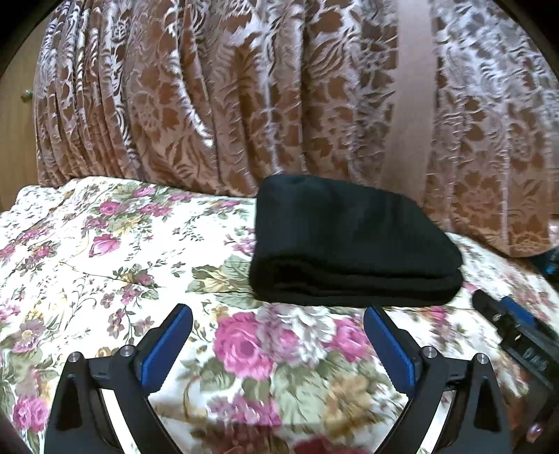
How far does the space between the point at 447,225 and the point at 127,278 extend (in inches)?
28.47

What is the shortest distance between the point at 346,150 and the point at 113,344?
42.5 centimetres

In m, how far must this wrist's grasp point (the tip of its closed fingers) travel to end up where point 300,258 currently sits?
0.057

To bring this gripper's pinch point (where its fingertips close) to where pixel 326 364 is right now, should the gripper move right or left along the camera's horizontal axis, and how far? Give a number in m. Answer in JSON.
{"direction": "right", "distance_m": 0.039}

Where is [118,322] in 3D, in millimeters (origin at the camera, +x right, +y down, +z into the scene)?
(-141, 71, 143)

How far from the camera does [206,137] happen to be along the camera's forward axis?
0.361 m

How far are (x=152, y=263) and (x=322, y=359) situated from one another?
0.203 metres

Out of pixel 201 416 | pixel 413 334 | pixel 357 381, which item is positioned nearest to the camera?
pixel 201 416

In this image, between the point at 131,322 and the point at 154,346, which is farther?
the point at 131,322

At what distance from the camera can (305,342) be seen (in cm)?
16.2

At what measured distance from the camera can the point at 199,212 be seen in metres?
0.336

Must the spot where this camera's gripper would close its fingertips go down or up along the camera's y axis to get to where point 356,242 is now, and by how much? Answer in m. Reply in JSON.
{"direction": "up", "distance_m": 0.036}

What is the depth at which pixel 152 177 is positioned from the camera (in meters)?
0.430

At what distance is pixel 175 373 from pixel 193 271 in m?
0.113

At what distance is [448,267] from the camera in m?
0.209

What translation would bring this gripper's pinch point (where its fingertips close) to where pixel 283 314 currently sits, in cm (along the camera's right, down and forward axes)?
(0.6, 2.8, 5.4)

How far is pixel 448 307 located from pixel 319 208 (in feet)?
0.748

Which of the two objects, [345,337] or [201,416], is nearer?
[201,416]

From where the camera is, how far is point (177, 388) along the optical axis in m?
0.112

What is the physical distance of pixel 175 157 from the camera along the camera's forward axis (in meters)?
0.388

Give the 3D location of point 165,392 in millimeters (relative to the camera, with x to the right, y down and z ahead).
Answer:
(-77, 103, 107)

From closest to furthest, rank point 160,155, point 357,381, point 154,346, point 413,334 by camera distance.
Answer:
point 154,346 < point 357,381 < point 413,334 < point 160,155

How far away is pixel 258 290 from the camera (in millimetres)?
190

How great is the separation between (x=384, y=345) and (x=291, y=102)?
388 mm

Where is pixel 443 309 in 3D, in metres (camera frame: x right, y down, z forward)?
(0.221, 0.087, 0.213)

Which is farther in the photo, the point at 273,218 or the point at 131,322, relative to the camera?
the point at 273,218

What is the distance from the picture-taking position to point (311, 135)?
1.226ft
